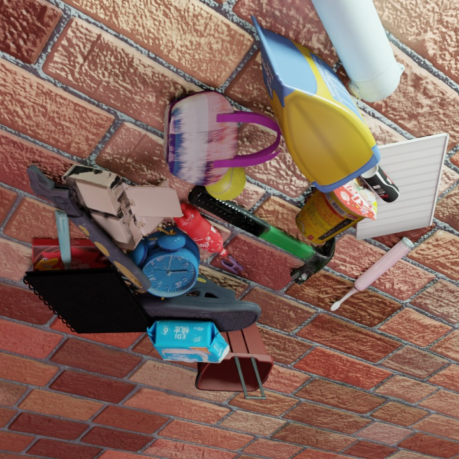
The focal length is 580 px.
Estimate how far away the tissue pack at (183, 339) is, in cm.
109.5
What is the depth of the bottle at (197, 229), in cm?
99.6
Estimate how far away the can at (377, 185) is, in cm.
96.9
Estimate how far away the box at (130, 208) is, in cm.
90.7
